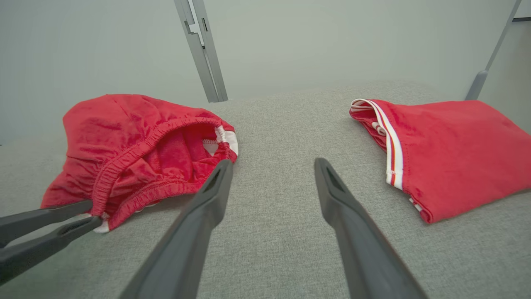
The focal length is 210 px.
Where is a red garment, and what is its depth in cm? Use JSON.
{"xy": [141, 161], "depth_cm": 20.9}
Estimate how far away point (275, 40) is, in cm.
63.8
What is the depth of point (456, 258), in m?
0.162
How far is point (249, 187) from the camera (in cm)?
23.6
